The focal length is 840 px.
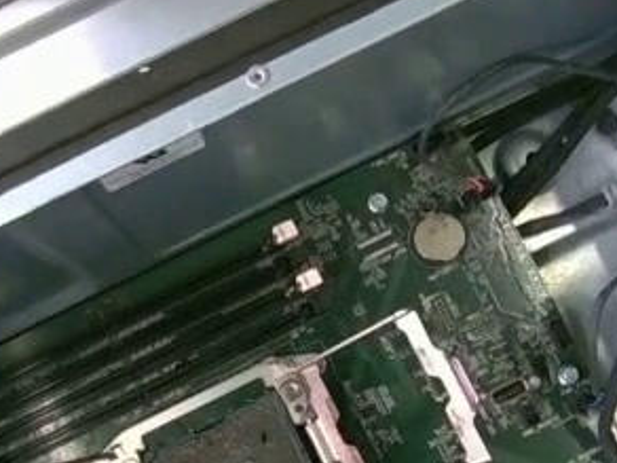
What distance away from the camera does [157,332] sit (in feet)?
1.07

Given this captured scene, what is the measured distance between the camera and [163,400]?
32.3 cm

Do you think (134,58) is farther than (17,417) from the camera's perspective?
Yes

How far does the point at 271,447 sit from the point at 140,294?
0.08 metres

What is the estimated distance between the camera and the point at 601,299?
1.139 feet

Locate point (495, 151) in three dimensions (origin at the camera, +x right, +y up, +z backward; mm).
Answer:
(79, 33, -366)

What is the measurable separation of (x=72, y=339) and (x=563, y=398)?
194mm

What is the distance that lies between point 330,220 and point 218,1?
11.4 centimetres

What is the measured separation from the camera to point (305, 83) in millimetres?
199

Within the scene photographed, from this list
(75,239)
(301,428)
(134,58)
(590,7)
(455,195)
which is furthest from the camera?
(134,58)

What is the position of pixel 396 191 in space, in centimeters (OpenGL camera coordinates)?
(3.5, 1.5, -34.3)

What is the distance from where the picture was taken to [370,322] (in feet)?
1.09

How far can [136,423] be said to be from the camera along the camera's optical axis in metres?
0.32

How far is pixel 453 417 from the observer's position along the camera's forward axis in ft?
0.93

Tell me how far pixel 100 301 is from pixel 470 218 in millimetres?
151

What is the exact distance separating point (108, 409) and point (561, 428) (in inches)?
6.98

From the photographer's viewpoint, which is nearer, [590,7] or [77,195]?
[77,195]

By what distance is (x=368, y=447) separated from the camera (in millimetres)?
322

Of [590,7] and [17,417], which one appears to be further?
[17,417]

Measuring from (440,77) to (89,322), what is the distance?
161 mm

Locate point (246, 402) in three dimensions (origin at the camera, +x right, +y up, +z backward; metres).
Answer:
(-0.024, -0.067, -0.322)

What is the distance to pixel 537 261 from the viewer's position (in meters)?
0.35

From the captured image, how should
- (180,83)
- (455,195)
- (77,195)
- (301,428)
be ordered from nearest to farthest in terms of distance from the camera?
(180,83) → (77,195) → (301,428) → (455,195)
